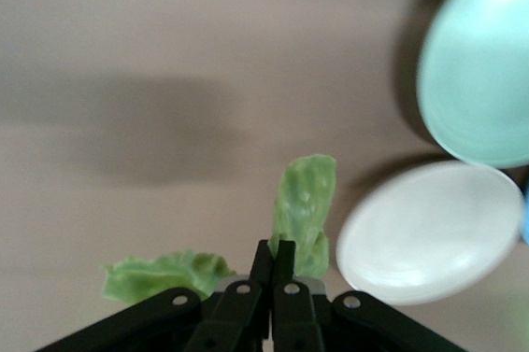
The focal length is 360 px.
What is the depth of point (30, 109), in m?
0.267
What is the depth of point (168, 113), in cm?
28.4
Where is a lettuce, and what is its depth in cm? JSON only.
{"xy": [304, 212], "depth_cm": 15.9}
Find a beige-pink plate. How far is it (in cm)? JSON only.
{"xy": [429, 232], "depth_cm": 38.7}
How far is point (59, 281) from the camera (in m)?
0.357
